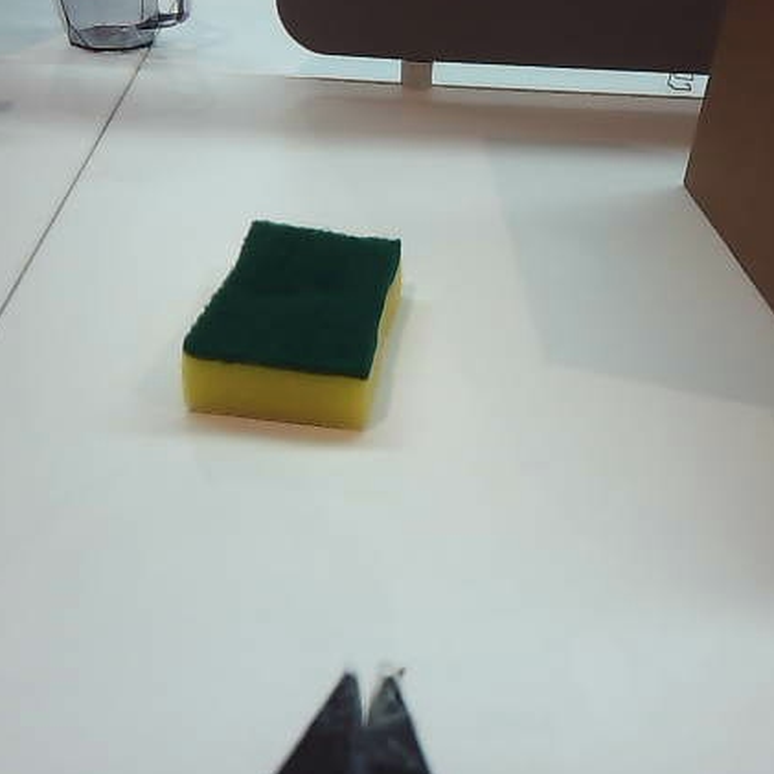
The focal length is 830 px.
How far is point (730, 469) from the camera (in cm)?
32.0
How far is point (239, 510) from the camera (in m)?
0.284
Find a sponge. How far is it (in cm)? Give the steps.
Location: (282, 346)
Edge pixels: (203, 312), (383, 337)
Span in the image = √((383 − 203)² + (337 − 312)²) = 182 px
True span ≈ 7.0 cm
Depth = focal length × true span ÷ span in the image = 830 × 7.0 ÷ 182 = 31.9 cm
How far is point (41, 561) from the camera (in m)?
0.260
